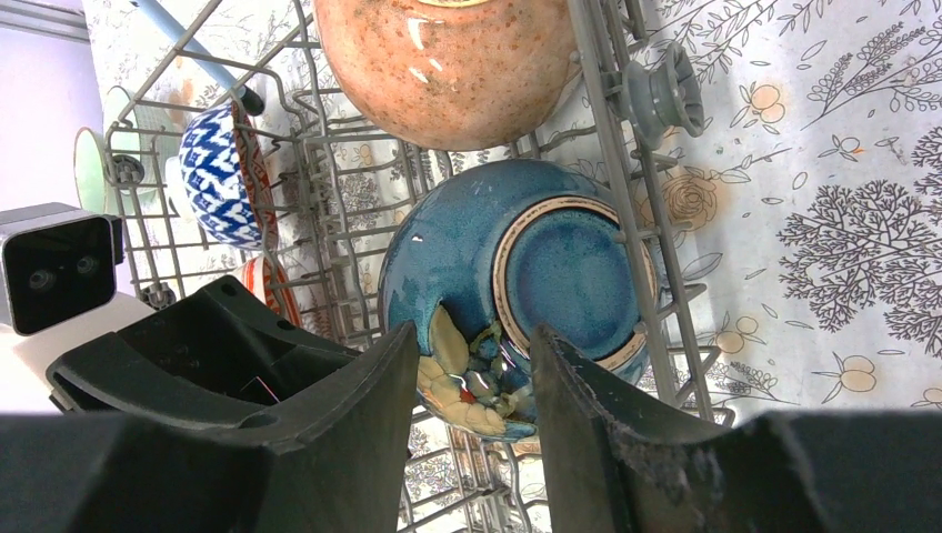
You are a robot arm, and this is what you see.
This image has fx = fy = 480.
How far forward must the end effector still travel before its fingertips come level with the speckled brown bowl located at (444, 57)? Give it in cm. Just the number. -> 9.1
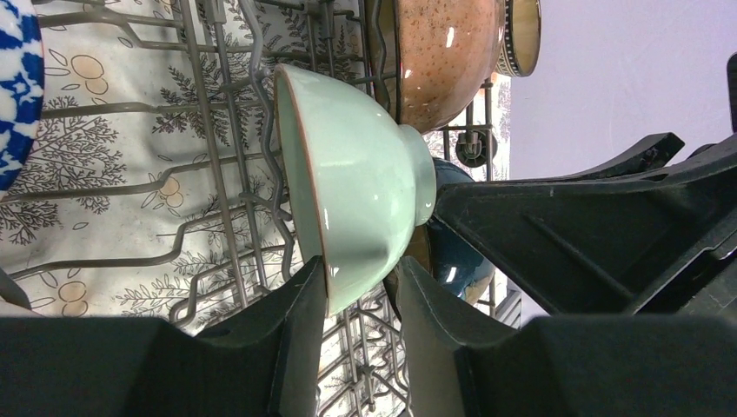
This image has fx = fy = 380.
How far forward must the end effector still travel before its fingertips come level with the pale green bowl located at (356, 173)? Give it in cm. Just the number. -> 1.4
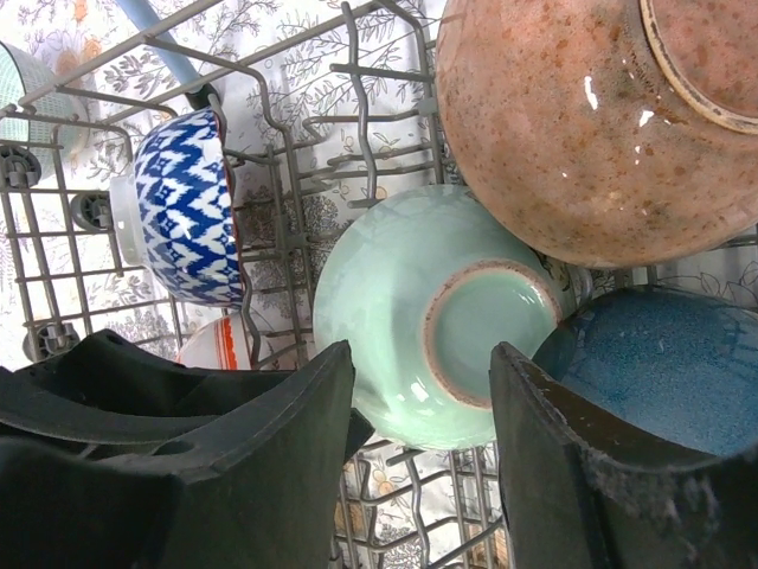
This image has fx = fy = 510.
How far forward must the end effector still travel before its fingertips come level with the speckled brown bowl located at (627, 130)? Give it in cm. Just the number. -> 2.9
